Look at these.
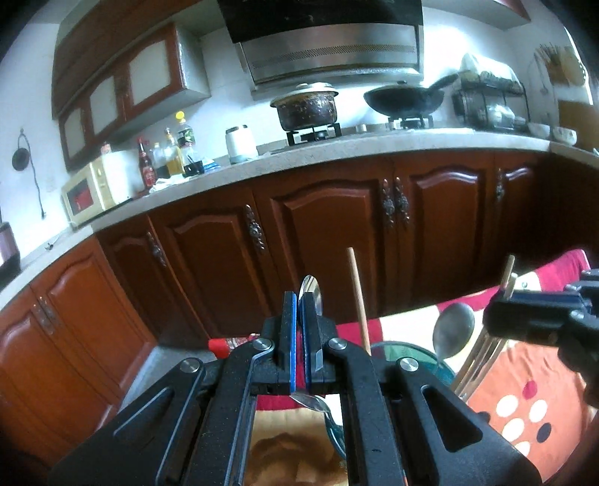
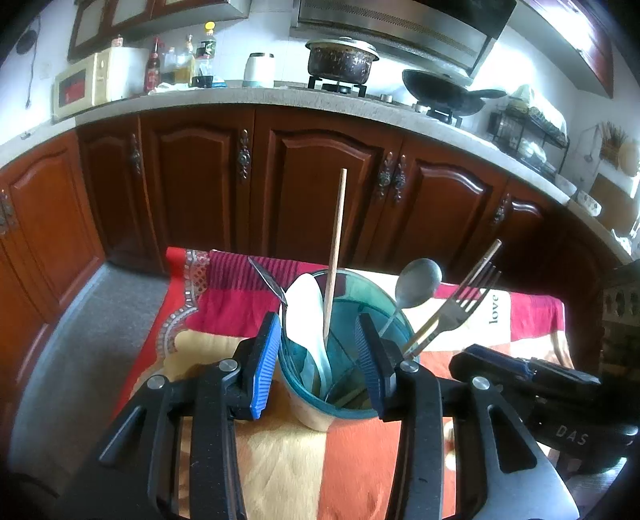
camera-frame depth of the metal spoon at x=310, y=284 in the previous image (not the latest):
13.4 cm
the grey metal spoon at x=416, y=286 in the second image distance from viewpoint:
20.8 cm
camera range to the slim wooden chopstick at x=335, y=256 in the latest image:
20.4 cm
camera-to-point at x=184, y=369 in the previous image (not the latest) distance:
6.1 cm
